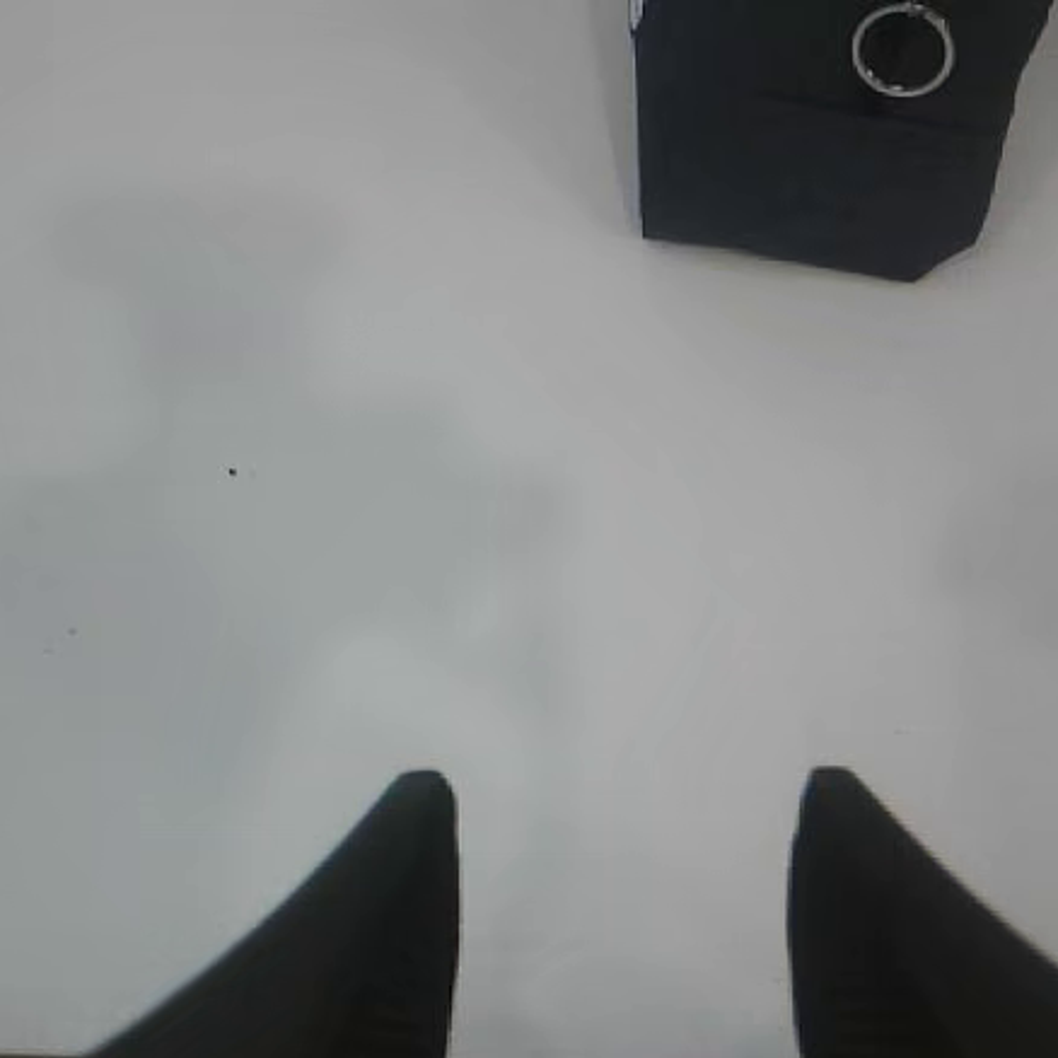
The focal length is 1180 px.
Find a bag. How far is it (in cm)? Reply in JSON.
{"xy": [815, 131], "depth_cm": 31.6}
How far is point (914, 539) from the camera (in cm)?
31.5
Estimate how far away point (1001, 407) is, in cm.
33.6
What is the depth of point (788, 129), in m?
0.316
